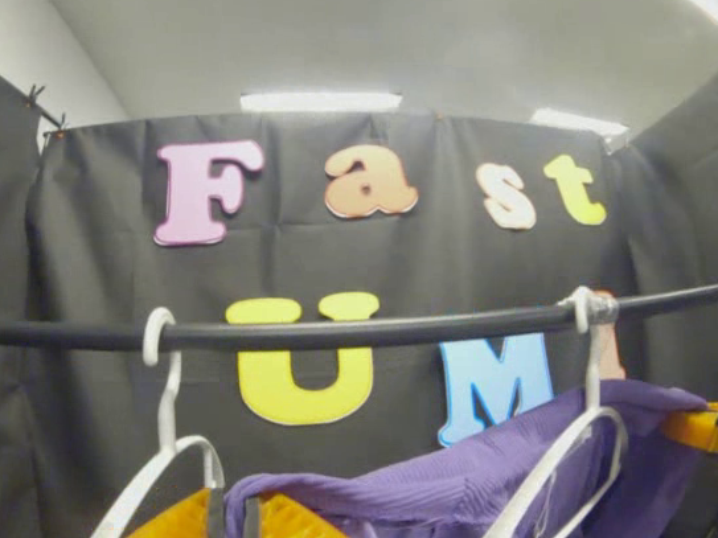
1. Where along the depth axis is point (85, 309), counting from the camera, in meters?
0.788 meters
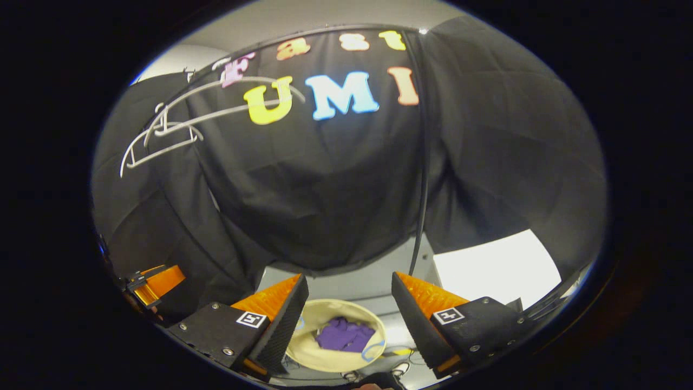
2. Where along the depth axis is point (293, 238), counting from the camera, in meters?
1.035 meters
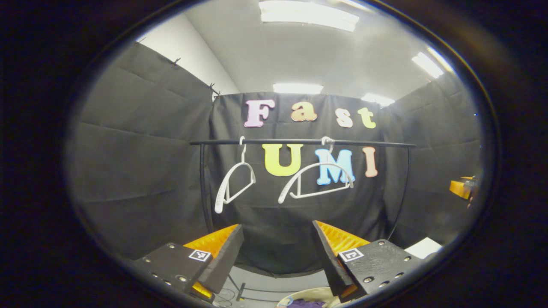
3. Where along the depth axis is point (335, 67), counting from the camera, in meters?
1.761 meters
